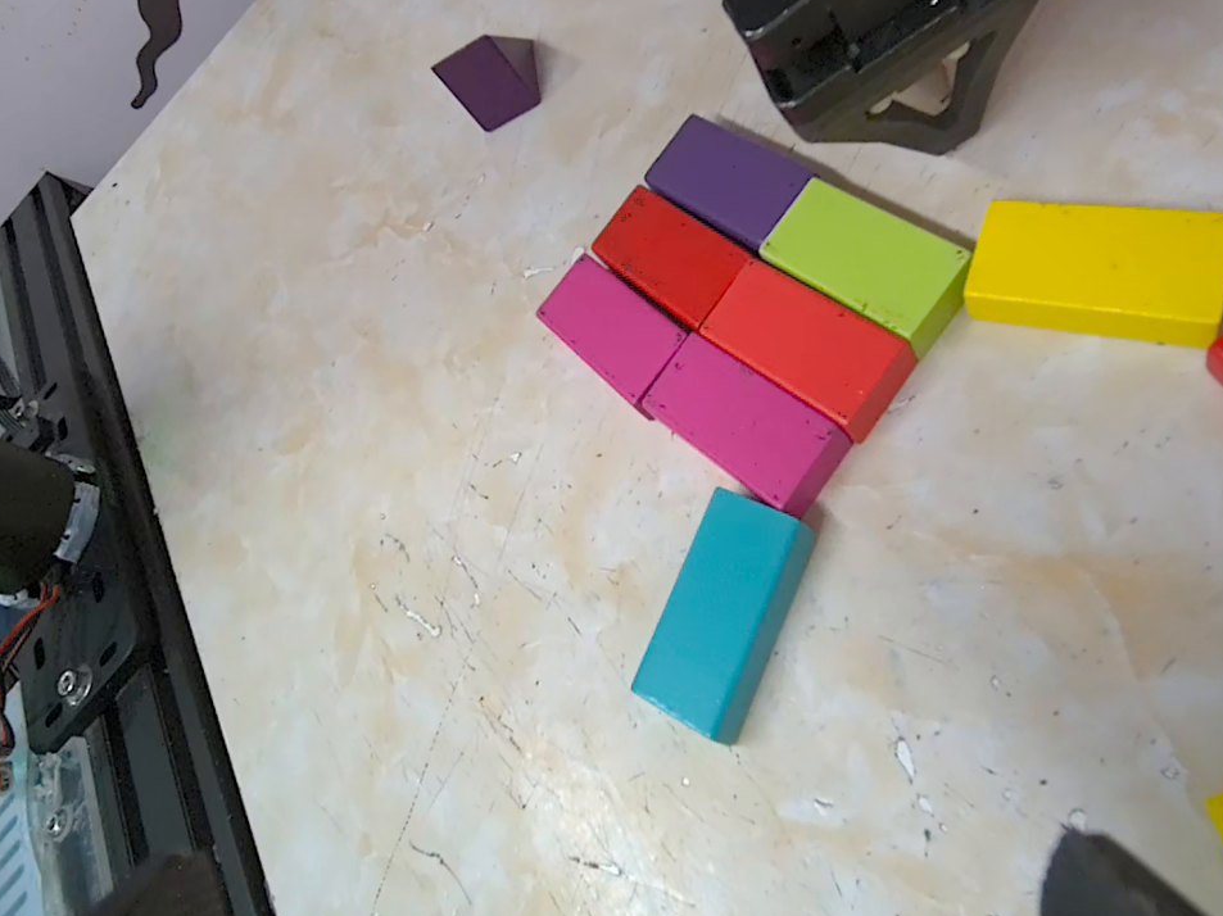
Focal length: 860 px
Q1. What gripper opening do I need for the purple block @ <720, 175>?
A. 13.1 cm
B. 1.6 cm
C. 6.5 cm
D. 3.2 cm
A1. D

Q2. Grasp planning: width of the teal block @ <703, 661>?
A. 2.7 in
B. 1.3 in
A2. B

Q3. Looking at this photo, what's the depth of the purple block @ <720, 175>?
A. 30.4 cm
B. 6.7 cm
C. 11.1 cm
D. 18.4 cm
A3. A

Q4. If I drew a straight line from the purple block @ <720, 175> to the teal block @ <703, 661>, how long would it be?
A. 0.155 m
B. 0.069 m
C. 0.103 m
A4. A

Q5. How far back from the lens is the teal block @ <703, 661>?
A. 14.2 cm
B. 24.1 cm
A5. B

